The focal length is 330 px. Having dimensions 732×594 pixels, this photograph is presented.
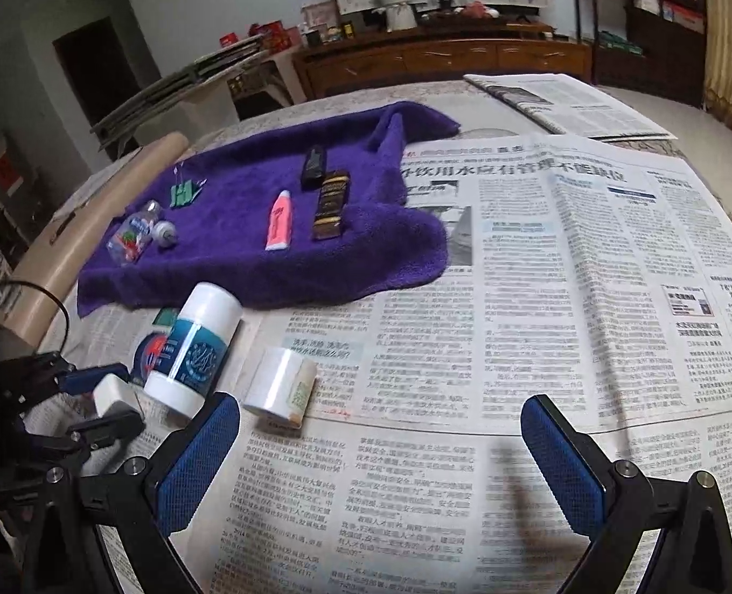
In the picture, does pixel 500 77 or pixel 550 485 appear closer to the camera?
pixel 550 485

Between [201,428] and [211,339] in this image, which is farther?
[211,339]

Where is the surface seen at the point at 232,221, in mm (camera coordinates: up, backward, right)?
(69, -281, -122)

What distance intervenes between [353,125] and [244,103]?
7.027 ft

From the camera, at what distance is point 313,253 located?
0.171 metres

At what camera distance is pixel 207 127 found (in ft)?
4.401

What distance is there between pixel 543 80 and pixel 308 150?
1.297 ft

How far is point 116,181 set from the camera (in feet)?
1.503

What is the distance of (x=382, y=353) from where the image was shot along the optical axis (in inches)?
6.54

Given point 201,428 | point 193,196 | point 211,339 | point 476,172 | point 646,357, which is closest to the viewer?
point 201,428

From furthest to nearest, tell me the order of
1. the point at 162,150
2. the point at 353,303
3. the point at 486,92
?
the point at 162,150 > the point at 486,92 > the point at 353,303

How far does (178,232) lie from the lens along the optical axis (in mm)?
305

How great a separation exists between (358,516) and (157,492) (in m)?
0.090

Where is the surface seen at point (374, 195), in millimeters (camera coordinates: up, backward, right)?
(61, -194, 5)

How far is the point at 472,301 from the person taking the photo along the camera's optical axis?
172mm

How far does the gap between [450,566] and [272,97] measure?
2330 millimetres

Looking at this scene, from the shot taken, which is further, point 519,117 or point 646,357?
point 519,117

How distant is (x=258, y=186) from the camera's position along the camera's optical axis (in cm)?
31.3

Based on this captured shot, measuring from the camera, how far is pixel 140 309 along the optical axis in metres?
0.246

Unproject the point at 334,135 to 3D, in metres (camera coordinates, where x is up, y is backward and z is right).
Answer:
(0.168, -0.315, -0.034)

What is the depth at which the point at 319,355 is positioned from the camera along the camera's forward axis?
0.572ft

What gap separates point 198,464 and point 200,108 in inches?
65.13

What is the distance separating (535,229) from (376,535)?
0.642ft
